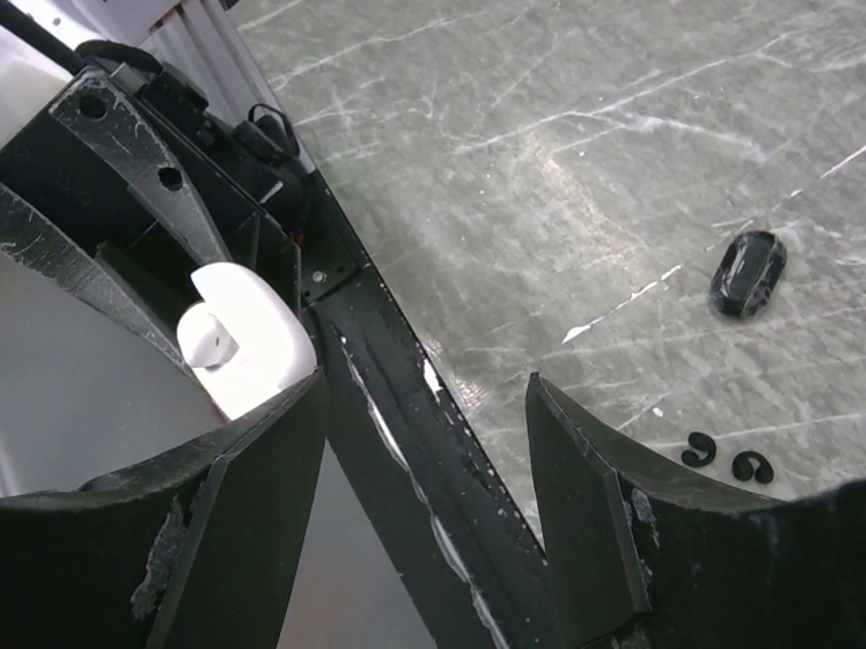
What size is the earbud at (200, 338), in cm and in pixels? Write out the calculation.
Physical size ≈ 1.9 cm
Edge pixels: (182, 316), (221, 364)
Size in the image = √((221 − 182)² + (364 − 316)²) = 62 px
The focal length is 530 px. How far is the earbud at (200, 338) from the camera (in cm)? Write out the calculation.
Distance from the camera = focal length × physical size ÷ size in the image = 530 × 1.9 ÷ 62 = 16.2 cm
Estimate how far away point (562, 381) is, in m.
0.43
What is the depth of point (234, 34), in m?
0.57
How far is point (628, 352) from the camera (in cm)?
41.9
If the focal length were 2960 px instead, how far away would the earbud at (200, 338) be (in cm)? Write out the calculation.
Distance from the camera = focal length × physical size ÷ size in the image = 2960 × 1.9 ÷ 62 = 90.7 cm
